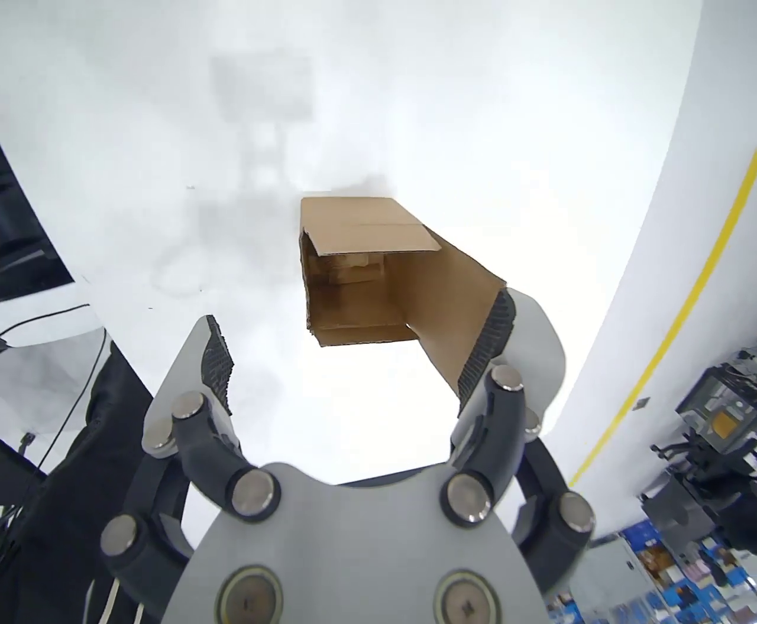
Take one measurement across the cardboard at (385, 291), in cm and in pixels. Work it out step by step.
Real size ≈ 9.5 cm
Endpoints: (367, 343), (413, 215)
Size in the image = √((413 − 367)² + (343 − 215)²) = 136 px
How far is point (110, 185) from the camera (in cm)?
21.3
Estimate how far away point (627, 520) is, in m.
3.68
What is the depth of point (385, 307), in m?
0.24
